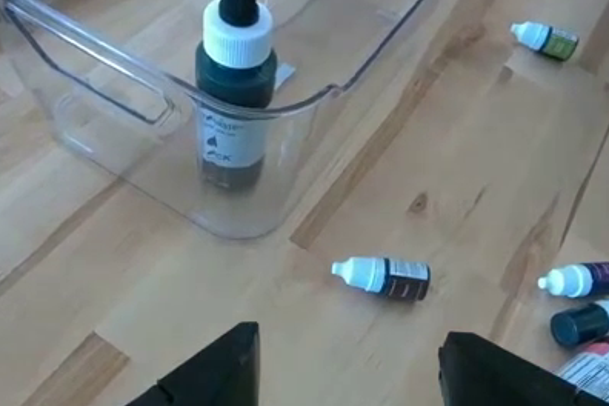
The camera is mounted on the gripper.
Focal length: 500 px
> Sweeping across the picture rightward, which of the black-labelled bottle at pixel [396, 279] or the white cap at pixel [236, 45] gets touched last?
the black-labelled bottle
> Which way should the camera pan to bring the black-labelled bottle at pixel [396, 279] to the centre of the view, right or left?
right
> Does the black-labelled bottle at pixel [396, 279] fail to be farther from the camera than the small white-capped bottle at pixel [540, 37]?
yes
> If objects were handed over in order from the top of the image to the bottom, which of the white cap at pixel [236, 45] or the black-labelled bottle at pixel [396, 279] would be handed over first?
the white cap
> If the small white-capped bottle at pixel [540, 37] were put where the white cap at pixel [236, 45] is and the white cap at pixel [236, 45] where the small white-capped bottle at pixel [540, 37] is, would the white cap at pixel [236, 45] be moving away from the camera?
yes
> If a line-scan sensor read this frame column by column starting from the right edge, which would it capture first, the small white-capped bottle at pixel [540, 37] or the white cap at pixel [236, 45]?
the small white-capped bottle
